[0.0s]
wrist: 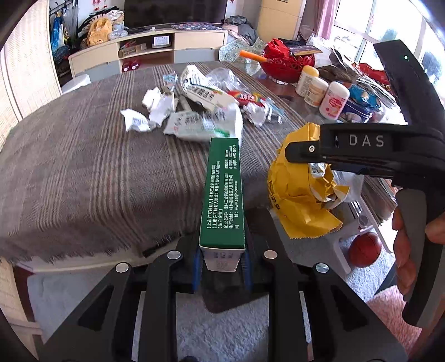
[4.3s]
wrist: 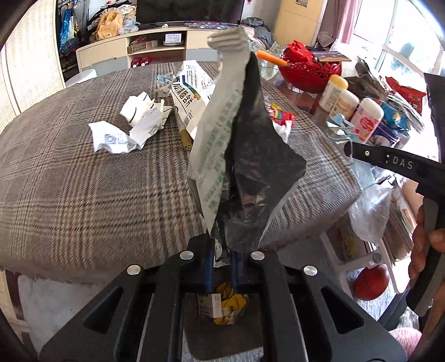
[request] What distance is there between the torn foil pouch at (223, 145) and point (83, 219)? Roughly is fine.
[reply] Approx. 0.17 m.
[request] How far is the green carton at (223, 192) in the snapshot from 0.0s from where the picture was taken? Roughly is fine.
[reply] Approx. 0.11 m.
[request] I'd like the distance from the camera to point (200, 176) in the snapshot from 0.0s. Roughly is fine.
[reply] Approx. 0.22 m.
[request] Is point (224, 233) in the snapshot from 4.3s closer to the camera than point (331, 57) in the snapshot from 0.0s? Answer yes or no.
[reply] Yes.
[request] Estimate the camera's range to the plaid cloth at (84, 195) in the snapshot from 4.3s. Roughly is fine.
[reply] Approx. 0.14 m.
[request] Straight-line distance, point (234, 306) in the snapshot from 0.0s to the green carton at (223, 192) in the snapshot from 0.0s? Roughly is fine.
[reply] Approx. 0.27 m.
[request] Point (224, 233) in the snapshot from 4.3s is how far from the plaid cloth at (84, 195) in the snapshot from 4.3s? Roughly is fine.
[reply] Approx. 0.17 m.
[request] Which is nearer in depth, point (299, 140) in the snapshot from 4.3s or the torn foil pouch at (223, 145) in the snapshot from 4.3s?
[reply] The torn foil pouch at (223, 145) in the snapshot from 4.3s.
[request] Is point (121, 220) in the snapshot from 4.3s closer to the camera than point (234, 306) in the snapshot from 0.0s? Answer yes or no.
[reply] Yes.
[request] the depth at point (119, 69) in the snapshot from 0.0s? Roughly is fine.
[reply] Approx. 1.09 m.
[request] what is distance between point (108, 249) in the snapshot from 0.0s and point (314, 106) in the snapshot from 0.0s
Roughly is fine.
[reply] Approx. 0.61 m.
